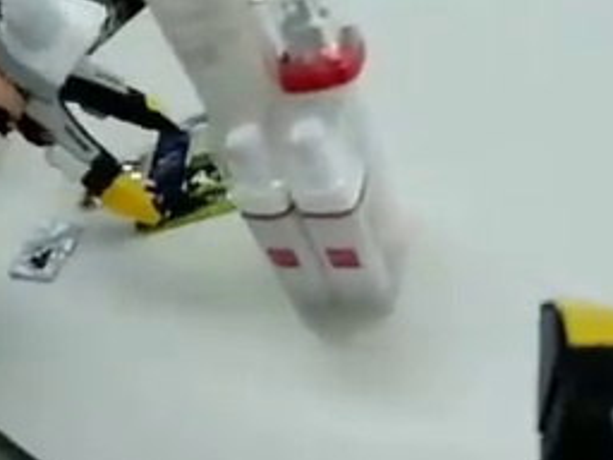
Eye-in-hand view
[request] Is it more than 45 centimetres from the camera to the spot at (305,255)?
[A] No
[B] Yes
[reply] A
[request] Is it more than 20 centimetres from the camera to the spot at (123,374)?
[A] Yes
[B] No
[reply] A
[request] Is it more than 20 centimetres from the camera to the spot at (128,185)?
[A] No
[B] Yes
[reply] B
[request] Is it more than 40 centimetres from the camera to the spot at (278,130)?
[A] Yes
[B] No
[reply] B
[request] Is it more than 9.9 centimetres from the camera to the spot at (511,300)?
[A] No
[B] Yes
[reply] B
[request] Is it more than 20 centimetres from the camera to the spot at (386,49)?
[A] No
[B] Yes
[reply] B
